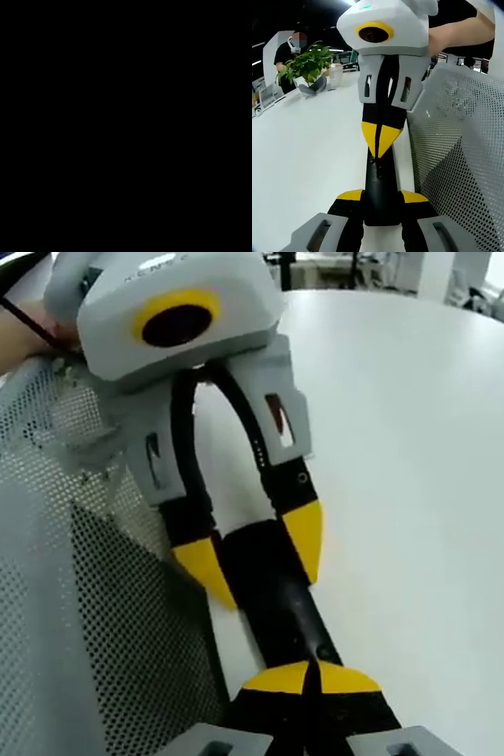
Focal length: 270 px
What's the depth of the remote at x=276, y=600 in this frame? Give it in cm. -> ~13.0 cm
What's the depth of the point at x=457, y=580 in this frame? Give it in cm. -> ~12.7 cm
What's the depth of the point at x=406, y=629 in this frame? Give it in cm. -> ~12.1 cm
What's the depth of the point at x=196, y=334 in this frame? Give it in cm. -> ~7.0 cm
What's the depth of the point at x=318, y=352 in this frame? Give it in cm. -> ~29.3 cm
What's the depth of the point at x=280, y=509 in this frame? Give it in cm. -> ~12.4 cm
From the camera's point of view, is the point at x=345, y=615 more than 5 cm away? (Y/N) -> Y
